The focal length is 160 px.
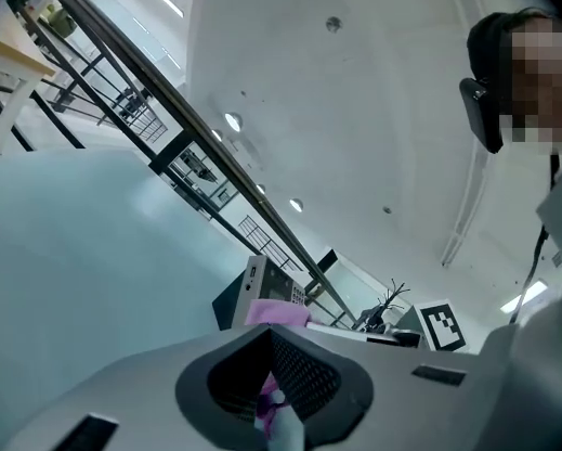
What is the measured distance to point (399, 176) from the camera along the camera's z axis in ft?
7.145

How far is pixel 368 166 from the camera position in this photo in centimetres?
248.0

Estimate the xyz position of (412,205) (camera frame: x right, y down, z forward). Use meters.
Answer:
(2.107, -0.356, 2.274)

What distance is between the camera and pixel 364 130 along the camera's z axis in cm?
213.8

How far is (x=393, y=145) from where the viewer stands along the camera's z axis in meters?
1.962

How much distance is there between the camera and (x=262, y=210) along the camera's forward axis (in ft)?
2.739

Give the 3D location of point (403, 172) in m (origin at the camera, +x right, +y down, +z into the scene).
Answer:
(1.800, -0.800, 2.091)

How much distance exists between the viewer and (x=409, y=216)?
2.415m

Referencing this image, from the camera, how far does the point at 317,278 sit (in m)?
1.327

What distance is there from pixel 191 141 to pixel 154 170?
0.187m

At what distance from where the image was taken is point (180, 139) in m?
0.544

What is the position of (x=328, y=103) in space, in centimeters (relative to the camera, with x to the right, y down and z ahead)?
(74.6, -189.4, 221.6)

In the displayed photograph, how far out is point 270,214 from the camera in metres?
0.853
